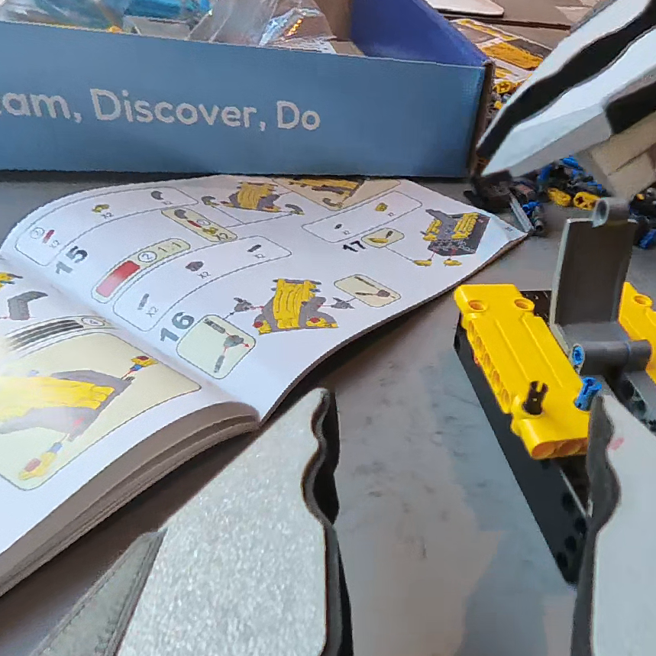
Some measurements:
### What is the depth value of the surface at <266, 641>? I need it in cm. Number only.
7.2

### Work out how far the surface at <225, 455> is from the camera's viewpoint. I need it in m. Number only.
0.186

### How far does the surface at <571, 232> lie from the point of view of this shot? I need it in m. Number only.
0.176

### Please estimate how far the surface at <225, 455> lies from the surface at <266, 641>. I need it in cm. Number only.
11.6

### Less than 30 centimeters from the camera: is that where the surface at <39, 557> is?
Yep.

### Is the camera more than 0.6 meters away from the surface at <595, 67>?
Nope.

